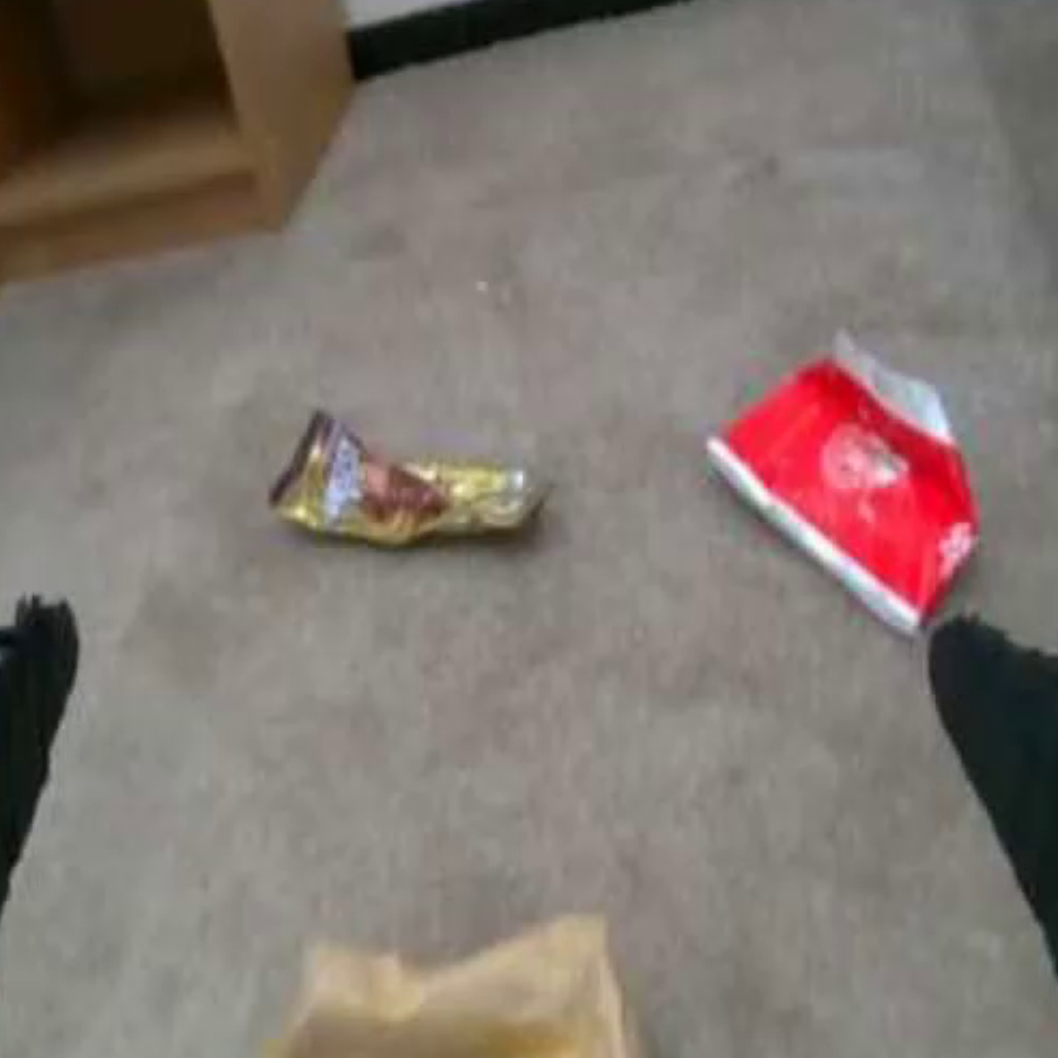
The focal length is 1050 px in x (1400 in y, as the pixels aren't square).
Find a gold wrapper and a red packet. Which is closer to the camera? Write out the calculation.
Gold wrapper: pixel (336, 489), depth ~ 75.6 cm
Red packet: pixel (846, 456), depth ~ 60.6 cm
Depths: 60.6 < 75.6
Closer: red packet
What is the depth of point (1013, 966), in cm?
43.5
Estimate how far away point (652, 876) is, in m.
0.510
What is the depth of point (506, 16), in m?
1.282
